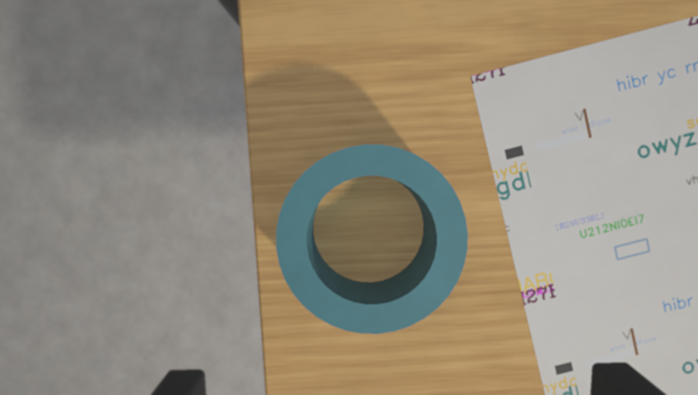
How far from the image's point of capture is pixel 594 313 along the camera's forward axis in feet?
1.01

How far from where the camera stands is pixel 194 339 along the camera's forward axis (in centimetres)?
118.0

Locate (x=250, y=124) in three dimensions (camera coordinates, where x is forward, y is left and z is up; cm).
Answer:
(29.8, 6.7, 4.9)

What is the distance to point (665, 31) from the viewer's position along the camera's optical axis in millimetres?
292

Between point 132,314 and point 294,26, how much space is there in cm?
112.0

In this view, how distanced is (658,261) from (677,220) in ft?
0.10

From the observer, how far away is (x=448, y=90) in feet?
0.97

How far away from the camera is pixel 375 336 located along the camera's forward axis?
310mm

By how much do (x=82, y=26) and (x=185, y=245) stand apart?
611 millimetres

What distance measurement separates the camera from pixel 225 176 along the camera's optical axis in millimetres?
1143

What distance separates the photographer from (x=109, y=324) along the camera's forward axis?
1177 millimetres

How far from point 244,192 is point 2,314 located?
0.73 meters

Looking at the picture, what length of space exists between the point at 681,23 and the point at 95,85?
1216mm

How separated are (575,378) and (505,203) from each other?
0.446 feet

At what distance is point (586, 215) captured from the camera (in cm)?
30.2

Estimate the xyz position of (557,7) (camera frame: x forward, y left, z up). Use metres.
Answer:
(0.291, -0.138, 0.126)

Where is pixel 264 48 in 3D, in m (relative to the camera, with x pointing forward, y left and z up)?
(0.294, 0.056, 0.100)

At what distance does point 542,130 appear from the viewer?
298 millimetres
